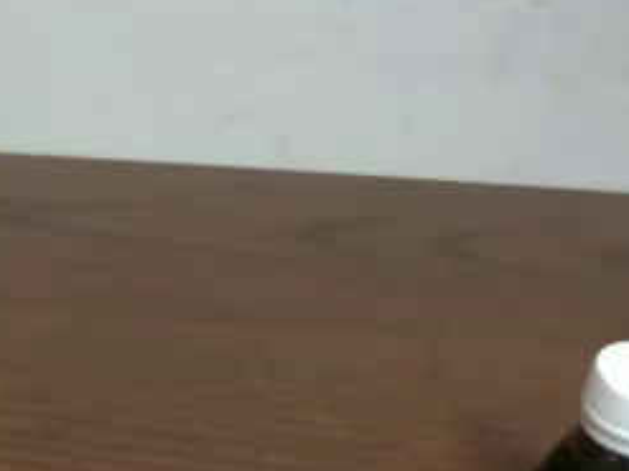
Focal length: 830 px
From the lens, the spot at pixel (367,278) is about 49.3 cm away.
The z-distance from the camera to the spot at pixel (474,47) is 58.3 cm.
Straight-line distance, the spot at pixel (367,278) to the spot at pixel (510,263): 9.5 cm.
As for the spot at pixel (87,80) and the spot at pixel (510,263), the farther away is the spot at pixel (87,80).
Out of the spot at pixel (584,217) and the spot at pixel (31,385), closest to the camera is the spot at pixel (31,385).
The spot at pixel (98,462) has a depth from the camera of 34.6 cm.
